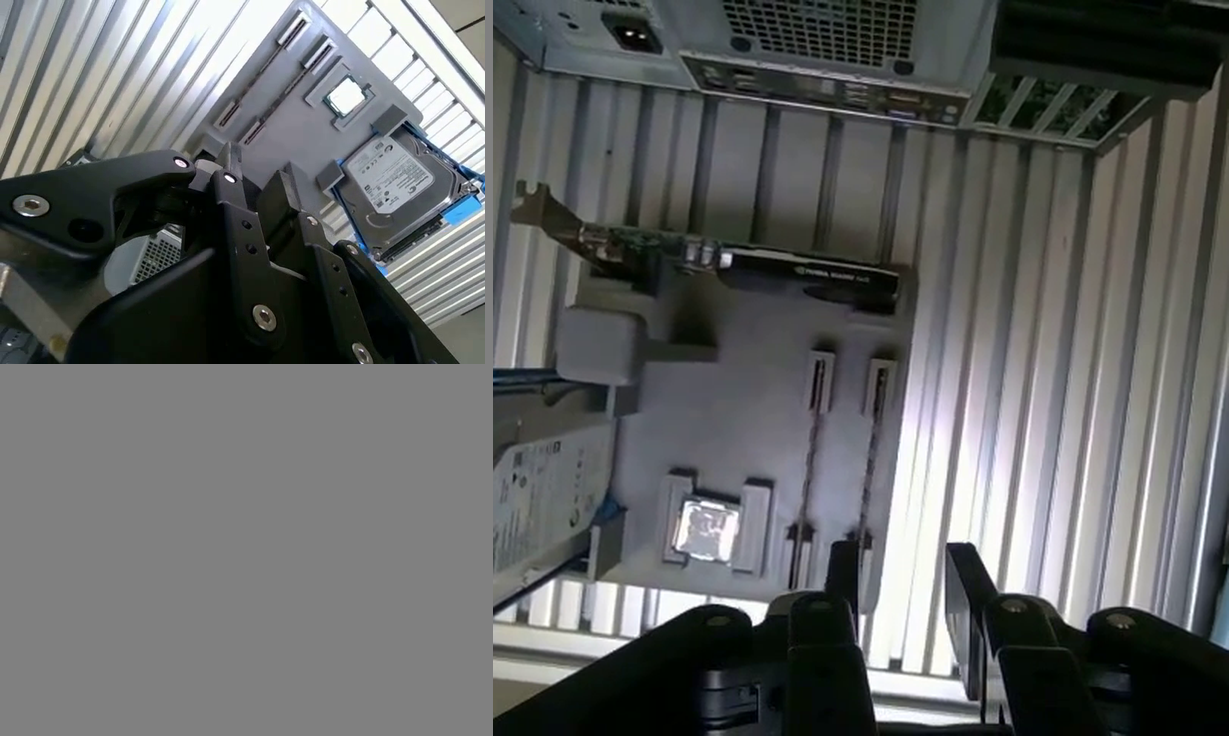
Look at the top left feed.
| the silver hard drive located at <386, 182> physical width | 4.0 inches. |
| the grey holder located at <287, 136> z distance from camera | 14.5 inches. |
